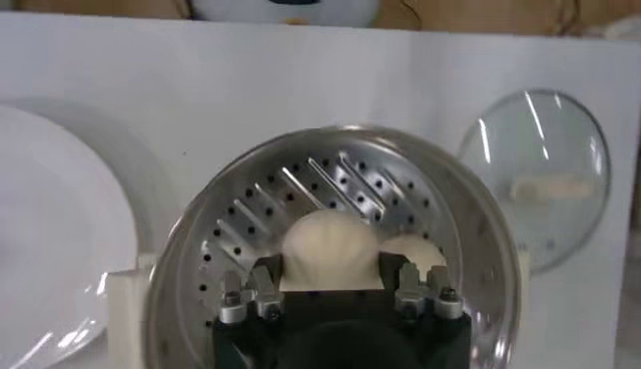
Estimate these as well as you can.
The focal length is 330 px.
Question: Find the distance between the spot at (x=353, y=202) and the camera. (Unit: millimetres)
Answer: 316

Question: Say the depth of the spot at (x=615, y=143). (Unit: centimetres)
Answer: 54.2

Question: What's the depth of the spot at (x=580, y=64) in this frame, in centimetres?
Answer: 50.8

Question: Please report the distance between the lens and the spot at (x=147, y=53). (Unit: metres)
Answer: 0.394

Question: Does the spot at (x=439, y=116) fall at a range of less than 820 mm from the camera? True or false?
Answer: true

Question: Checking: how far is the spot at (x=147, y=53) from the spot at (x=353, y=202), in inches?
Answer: 12.1

